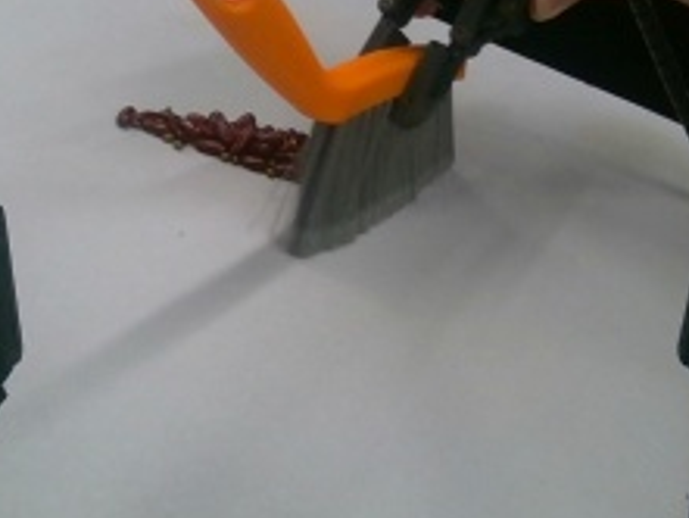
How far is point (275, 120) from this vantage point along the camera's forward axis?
15.05 inches

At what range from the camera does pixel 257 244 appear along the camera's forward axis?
0.955 ft

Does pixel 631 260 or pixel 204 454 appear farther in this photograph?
pixel 631 260

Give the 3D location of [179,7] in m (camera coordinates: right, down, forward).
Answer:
(-0.121, -0.183, 0.474)

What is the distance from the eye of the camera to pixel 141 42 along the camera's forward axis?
0.413 meters

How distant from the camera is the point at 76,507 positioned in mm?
180

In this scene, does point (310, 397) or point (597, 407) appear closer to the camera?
point (310, 397)

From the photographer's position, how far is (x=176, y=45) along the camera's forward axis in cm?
42.5

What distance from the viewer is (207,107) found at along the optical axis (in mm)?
370

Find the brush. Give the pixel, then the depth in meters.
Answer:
(350,107), 0.282 meters

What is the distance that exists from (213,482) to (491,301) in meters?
0.159

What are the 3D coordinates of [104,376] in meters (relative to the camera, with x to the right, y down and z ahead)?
(-0.078, 0.038, 0.214)

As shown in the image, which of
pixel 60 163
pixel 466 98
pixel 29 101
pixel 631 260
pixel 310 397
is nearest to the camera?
pixel 310 397

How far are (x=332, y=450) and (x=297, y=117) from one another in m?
0.224

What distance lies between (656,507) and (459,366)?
7.9 centimetres

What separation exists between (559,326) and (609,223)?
121 mm

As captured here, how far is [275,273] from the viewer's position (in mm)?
280

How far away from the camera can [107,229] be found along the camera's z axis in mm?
268
